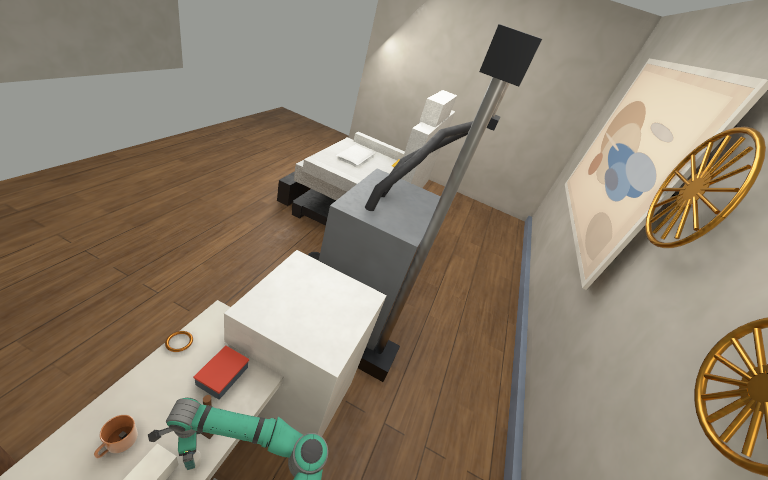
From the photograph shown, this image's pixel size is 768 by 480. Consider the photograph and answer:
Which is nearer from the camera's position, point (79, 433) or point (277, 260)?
point (79, 433)

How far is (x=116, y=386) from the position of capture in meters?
1.388

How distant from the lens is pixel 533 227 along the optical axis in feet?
16.880

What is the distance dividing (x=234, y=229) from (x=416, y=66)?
11.885 ft

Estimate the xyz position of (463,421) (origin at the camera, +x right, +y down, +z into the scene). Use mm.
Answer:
(614, 1403, 2597)

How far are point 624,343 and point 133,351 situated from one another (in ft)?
10.276

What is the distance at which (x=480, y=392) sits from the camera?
2.839 meters

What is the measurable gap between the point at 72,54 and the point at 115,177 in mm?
3192

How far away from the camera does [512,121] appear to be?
4990 millimetres

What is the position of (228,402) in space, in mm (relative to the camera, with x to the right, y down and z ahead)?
(-674, 704, 1455)

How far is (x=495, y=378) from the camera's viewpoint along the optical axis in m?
2.992

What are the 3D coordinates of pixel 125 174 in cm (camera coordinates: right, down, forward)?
(-292.7, -74.2, 380.4)

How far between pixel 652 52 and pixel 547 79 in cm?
117.4

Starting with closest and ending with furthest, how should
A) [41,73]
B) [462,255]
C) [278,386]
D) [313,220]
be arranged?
[278,386], [313,220], [462,255], [41,73]

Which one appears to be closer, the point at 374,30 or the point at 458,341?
the point at 458,341

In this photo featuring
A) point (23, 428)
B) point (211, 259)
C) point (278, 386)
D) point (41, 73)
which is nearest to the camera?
point (278, 386)

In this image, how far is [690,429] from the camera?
50.47 inches

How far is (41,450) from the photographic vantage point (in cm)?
117.5

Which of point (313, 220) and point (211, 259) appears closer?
point (211, 259)

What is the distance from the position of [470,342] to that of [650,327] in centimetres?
168.6

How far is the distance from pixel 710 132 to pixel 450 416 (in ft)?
8.006

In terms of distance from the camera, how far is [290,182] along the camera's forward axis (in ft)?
13.150

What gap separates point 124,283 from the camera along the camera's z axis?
2.734 m
